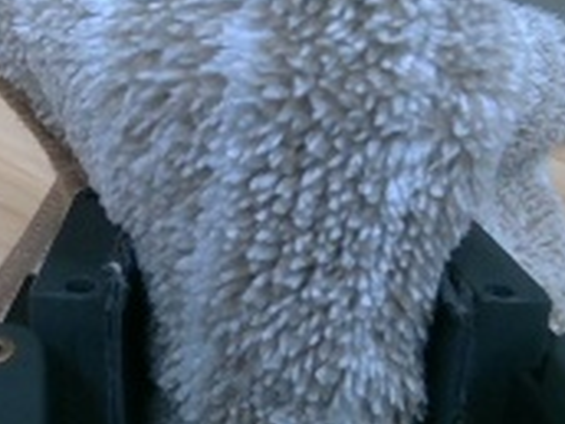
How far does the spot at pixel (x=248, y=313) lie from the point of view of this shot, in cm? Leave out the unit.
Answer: 7.7
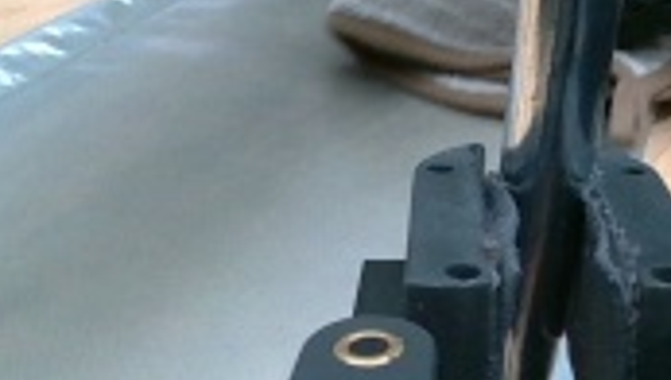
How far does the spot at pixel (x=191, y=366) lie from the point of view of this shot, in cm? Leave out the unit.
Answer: 23.2
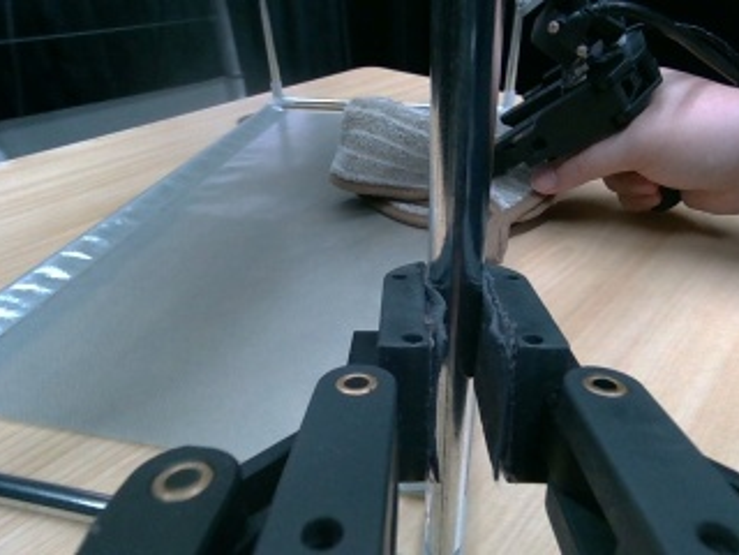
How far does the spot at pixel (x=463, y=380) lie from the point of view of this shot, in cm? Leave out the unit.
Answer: 10.0
